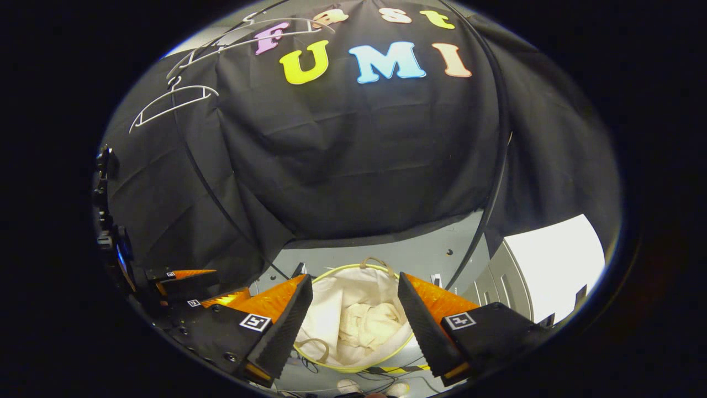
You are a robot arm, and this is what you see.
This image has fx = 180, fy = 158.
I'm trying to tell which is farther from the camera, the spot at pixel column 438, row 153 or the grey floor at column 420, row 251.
grey floor at column 420, row 251
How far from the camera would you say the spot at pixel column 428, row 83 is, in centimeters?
59.7
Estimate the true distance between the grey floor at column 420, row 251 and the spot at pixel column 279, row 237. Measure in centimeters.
97.6
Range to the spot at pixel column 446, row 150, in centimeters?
80.1
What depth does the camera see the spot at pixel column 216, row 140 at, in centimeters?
72.7
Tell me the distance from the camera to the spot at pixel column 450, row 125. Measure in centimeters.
71.6
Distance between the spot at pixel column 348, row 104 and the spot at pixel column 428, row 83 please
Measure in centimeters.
41.5
